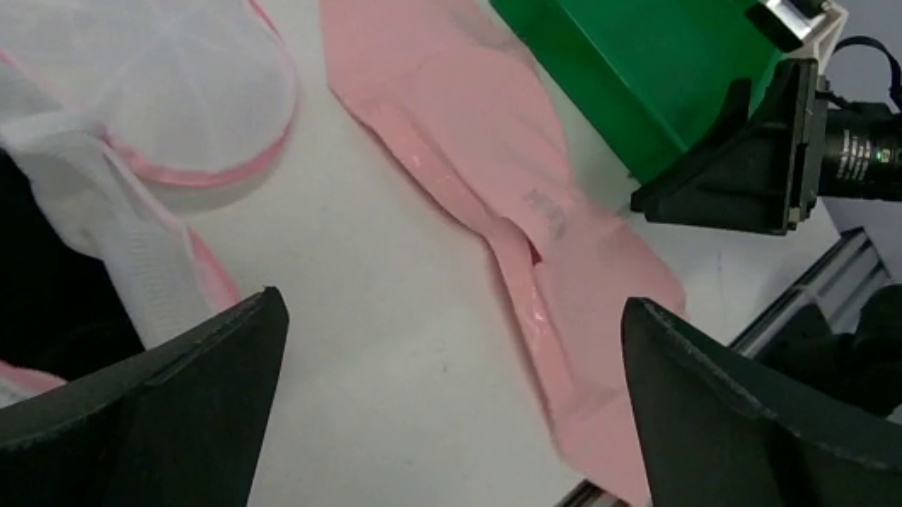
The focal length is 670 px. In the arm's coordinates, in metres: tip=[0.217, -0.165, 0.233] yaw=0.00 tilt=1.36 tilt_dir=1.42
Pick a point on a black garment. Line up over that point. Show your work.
Black garment: pixel (28, 299)
Going straight down, the gripper lands at: (204, 422)
Gap right in the image ≈ -0.083 m
Gap up in the image ≈ 0.032 m
Image right, in the arm's axes = (cos(yaw), sin(yaw)) = (cos(0.00), sin(0.00)) = (1.000, 0.000)
Image up, in the arm's axes = (-sin(yaw), cos(yaw)) = (0.000, 1.000)
Move = gap right * image right + gap up * image up = -0.083 * (1.000, 0.000) + 0.032 * (0.000, 1.000) = (-0.083, 0.032) m
New position = tip + move = (0.217, -0.165) + (-0.083, 0.032) = (0.134, -0.133) m
Distance to move = sqrt((-0.083)^2 + 0.032^2) = 0.089 m
Lined up already (within 0.02 m)? 0.089 >= 0.02, so no
